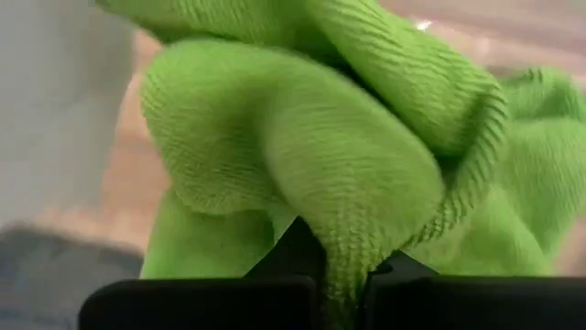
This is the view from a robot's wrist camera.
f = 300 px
whether the lime green towel at column 302, row 137 is farther from the viewer than the surface at column 139, row 243
[1] No [2] Yes
-> [1] No
whether the surface at column 37, row 189 is farther from the viewer than the surface at column 489, row 136
[1] Yes [2] No
-> [1] Yes
Guess how far the surface at column 370, row 133 is from the lens.
[1] 35.1 cm [2] 73.5 cm [3] 8.0 cm [4] 16.7 cm
-> [3] 8.0 cm
Please compute the straight-line distance between the surface at column 489, row 136 and the lime green towel at column 302, row 137.
[1] 2.5 cm [2] 5.3 cm [3] 1.1 cm [4] 11.5 cm
-> [2] 5.3 cm
Work out how far the surface at column 309, row 126 is from the camera's viewpoint.
[1] 8.0 cm [2] 4.2 cm
-> [1] 8.0 cm
What is the depth value of the surface at column 246, row 100?
[1] 8.8 cm [2] 17.5 cm
-> [1] 8.8 cm
Measure the surface at column 37, row 189 to the surface at column 309, row 126, straight line.
[1] 34.9 cm [2] 23.5 cm [3] 15.8 cm [4] 10.7 cm
-> [2] 23.5 cm
